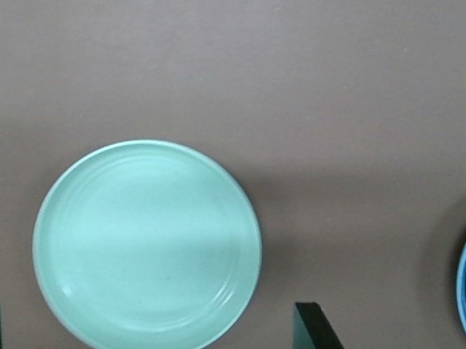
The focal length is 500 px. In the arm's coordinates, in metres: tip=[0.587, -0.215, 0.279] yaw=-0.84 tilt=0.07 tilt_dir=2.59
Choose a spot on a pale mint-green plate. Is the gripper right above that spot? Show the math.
Pale mint-green plate: at (148, 241)
Where the gripper would land: (188, 164)
Error right in the image ≈ -0.039 m
Error up in the image ≈ -0.073 m
Image right, in the arm's axes = (cos(yaw), sin(yaw)) = (cos(-0.84), sin(-0.84)) = (0.667, -0.745)
Image up, in the arm's axes = (-sin(yaw), cos(yaw)) = (0.745, 0.667)
Move = error right · image right + error up · image up = -0.039 · (0.667, -0.745) + (-0.073) · (0.745, 0.667) = (-0.080, -0.020) m
New position = tip + move = (0.587, -0.215) + (-0.080, -0.020) = (0.507, -0.235) m
Distance to move = √((-0.080)² + (-0.020)²) = 0.082 m
Lined up (within 0.02 m)? 0.082 ≥ 0.02, so no
